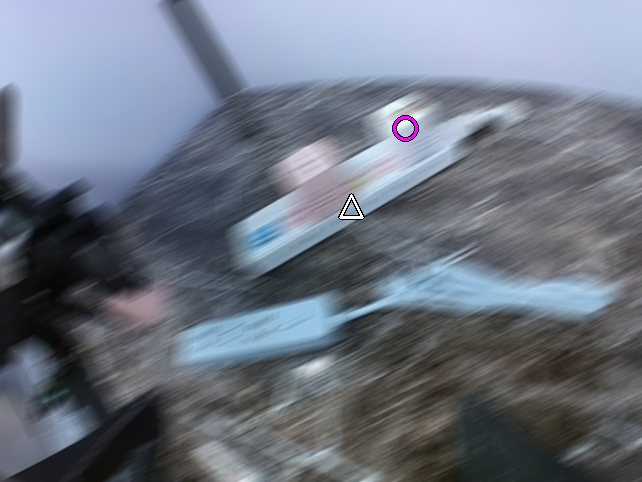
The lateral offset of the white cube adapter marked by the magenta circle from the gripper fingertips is 98 millimeters to the right.
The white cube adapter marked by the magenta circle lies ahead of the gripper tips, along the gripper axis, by 303 millimeters.
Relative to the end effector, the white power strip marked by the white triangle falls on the right.
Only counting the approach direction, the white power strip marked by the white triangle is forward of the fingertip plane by 305 millimeters.
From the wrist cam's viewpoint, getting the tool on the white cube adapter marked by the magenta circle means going up.
